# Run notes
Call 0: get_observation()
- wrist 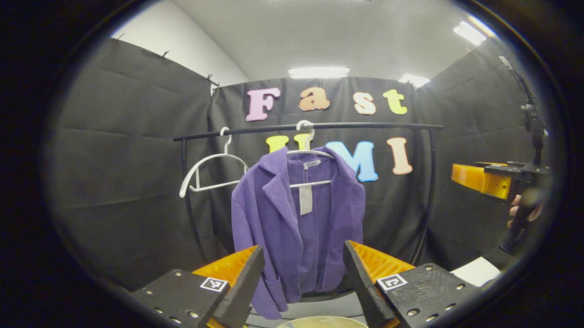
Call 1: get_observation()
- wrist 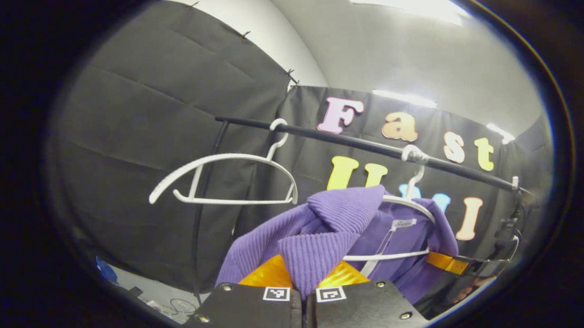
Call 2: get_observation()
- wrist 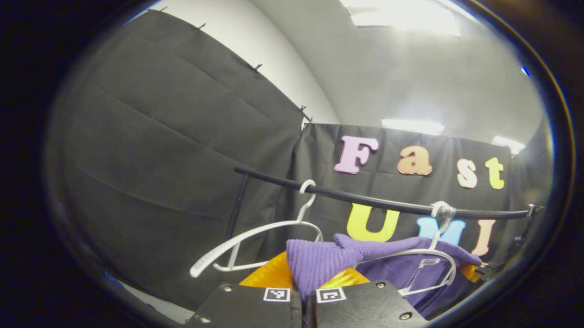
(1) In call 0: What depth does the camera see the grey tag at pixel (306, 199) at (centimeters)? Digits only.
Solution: 47.3
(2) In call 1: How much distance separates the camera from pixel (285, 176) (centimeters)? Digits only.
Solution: 95.2
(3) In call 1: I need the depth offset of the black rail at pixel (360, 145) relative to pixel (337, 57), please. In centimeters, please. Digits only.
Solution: -157.9
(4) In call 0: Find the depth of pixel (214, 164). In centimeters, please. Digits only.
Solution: 112.7
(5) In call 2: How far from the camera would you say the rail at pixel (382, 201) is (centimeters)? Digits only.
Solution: 25.7
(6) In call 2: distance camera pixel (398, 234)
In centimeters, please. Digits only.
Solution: 66.4
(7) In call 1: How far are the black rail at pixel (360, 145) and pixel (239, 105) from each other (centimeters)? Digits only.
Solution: 90.2
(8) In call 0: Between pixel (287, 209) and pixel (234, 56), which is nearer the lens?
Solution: pixel (287, 209)
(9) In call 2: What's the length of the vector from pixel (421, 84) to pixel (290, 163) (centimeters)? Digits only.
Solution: 204.0
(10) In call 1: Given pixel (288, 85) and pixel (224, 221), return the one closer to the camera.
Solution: pixel (224, 221)
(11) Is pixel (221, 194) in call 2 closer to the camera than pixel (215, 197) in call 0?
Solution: yes
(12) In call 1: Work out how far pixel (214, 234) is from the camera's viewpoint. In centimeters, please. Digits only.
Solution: 85.5
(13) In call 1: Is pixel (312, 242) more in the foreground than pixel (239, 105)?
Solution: yes
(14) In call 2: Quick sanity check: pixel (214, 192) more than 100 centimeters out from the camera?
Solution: no
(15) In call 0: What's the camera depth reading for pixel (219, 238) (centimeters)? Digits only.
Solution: 106.4
